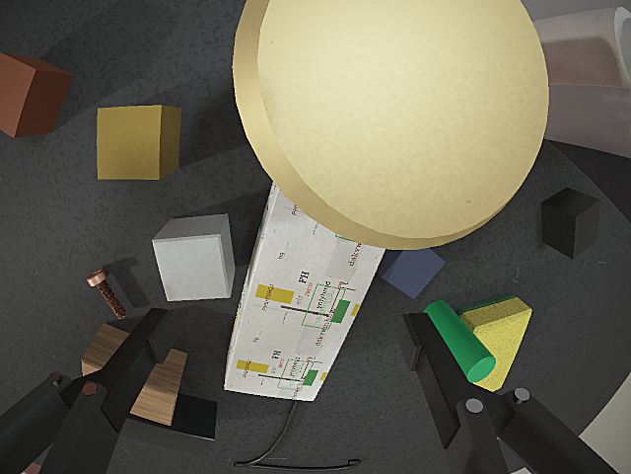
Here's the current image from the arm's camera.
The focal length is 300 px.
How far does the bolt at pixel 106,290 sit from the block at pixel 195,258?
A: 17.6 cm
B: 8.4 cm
B: 8.4 cm

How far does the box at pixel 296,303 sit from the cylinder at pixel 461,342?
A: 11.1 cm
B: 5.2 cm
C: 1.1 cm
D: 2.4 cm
A: 11.1 cm

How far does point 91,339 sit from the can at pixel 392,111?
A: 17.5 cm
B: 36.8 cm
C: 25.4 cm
C: 25.4 cm

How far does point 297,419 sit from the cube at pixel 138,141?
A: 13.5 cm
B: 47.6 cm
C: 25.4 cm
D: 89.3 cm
C: 25.4 cm

